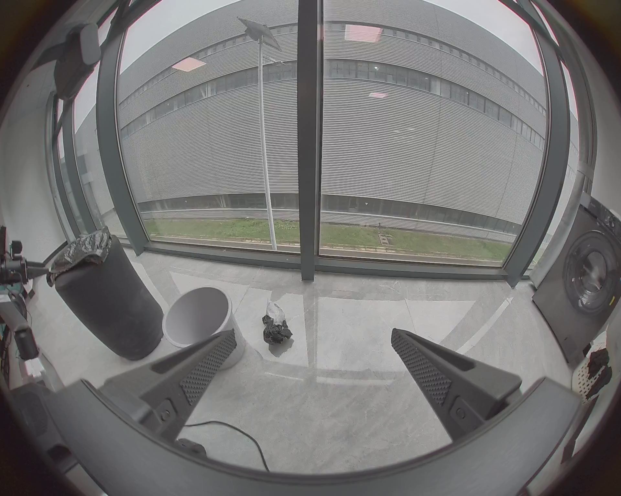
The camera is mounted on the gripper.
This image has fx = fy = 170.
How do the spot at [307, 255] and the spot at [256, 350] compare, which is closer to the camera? the spot at [256, 350]
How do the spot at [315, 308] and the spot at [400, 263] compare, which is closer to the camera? the spot at [315, 308]
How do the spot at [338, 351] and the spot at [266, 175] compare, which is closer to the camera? the spot at [338, 351]
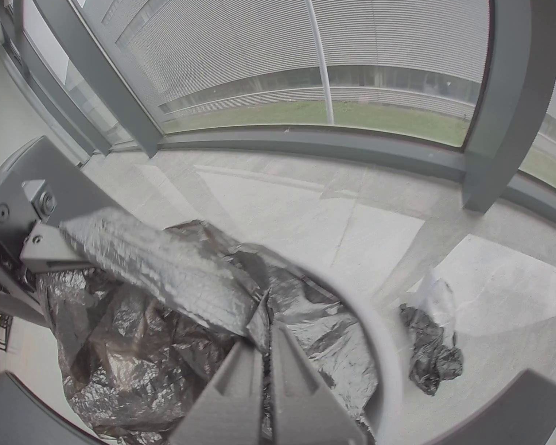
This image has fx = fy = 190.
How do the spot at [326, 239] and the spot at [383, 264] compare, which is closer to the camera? the spot at [383, 264]
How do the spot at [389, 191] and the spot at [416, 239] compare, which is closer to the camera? the spot at [416, 239]
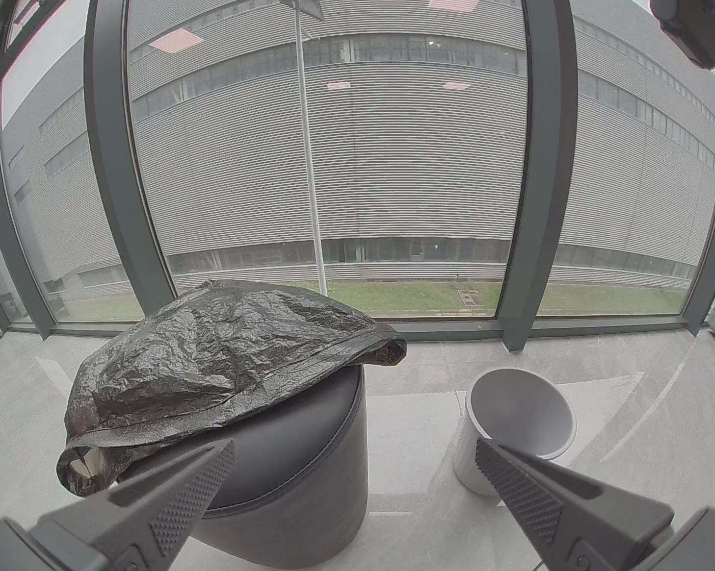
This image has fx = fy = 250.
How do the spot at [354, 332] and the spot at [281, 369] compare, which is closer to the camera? the spot at [281, 369]
